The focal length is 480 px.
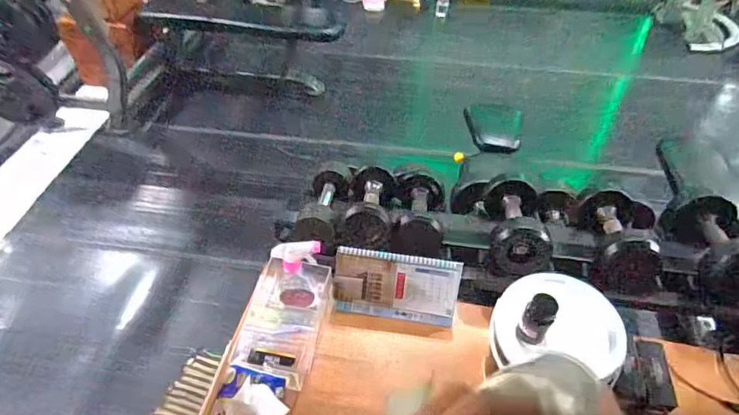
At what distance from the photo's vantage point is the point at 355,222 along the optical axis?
100.7 centimetres

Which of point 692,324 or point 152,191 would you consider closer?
point 692,324

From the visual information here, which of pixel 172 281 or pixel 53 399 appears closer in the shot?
pixel 53 399

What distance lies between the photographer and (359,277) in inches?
38.30

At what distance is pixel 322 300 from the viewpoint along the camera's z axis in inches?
38.19

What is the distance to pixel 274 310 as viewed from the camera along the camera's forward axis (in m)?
1.001

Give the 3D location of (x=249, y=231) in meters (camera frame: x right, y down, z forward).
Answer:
(-0.593, 0.120, 2.342)

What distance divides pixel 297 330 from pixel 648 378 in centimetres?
62.8

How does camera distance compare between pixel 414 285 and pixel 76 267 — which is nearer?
pixel 414 285

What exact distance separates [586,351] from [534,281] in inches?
5.40

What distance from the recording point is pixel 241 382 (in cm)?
82.0

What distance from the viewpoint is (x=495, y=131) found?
7.767ft

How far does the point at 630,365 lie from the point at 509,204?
45.9 centimetres

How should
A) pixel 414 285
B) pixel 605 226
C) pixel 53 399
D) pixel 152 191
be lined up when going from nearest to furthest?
pixel 414 285
pixel 605 226
pixel 53 399
pixel 152 191

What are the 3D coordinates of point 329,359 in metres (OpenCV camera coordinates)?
(-0.080, 0.304, 0.952)

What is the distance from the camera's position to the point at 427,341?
990mm

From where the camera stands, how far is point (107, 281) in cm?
222.8

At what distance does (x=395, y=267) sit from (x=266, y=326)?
0.293 m

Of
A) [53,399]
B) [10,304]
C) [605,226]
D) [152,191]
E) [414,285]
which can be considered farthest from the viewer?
[152,191]

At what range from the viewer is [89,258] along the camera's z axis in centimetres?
229.0

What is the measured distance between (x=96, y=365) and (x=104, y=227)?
73.0 centimetres

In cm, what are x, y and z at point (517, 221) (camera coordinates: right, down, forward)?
(32.1, 3.1, 103.0)

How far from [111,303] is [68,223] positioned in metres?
0.504
